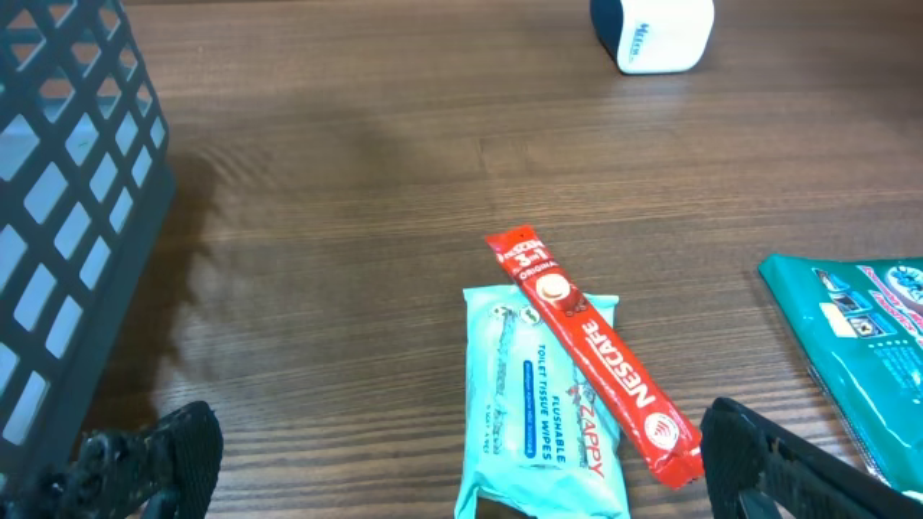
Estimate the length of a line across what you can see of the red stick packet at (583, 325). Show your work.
Real span ≈ 15.1 cm
Endpoints: (514, 230), (694, 477)
Apparent span = √((694 - 514)² + (477 - 230)²) = 306 px
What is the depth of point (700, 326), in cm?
27.4
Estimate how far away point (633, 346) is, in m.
0.26
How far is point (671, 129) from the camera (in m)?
0.40
